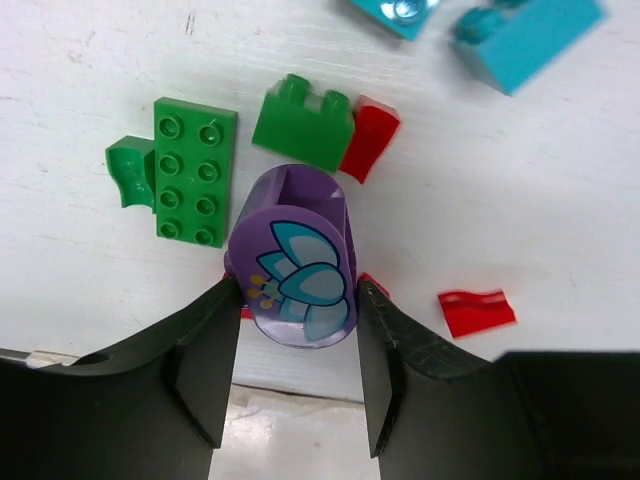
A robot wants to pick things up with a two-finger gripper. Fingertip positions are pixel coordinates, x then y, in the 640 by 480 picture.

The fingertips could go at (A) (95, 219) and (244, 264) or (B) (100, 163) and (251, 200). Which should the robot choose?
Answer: B

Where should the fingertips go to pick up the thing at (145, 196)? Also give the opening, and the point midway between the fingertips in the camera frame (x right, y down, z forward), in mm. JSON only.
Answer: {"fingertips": [[97, 158], [256, 189]], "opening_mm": 71, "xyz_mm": [-60, -31, 173]}

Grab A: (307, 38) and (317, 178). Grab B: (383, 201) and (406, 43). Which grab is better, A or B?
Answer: A

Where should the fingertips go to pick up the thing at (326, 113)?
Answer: [[307, 170], [355, 57]]

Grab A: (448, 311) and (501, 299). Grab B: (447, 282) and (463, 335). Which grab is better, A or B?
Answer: B

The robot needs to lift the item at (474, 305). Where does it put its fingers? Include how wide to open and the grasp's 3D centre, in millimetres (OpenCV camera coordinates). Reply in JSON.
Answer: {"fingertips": [[429, 323], [520, 287]], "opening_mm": 49, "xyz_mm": [84, 32, 203]}

